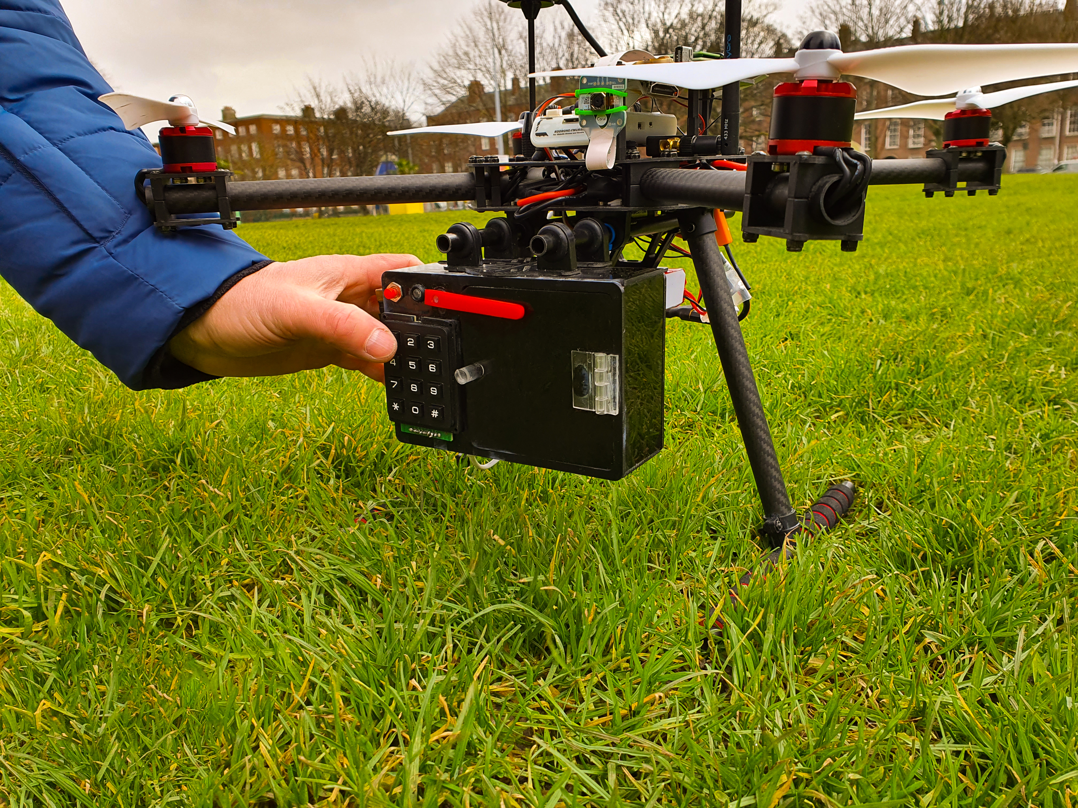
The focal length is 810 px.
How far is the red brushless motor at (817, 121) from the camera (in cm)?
27.5
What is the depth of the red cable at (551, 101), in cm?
47.5
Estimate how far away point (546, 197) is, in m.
0.463
